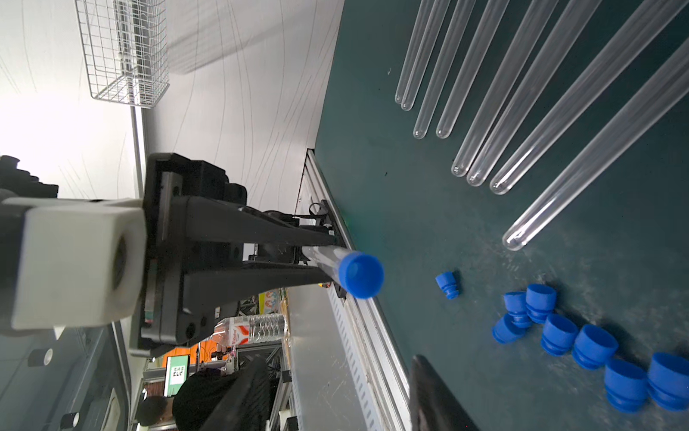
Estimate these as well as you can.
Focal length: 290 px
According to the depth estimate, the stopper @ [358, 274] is 10.5 cm from the camera.
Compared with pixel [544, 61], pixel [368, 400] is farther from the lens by 18.7 cm.
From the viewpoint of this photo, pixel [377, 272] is 10.6 cm away.
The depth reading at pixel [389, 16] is 41.3 cm.
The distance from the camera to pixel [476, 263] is 25.1 cm.
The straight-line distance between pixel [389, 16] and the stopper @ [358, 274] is 42.5 cm.
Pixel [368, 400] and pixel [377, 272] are 35.5 cm apart.
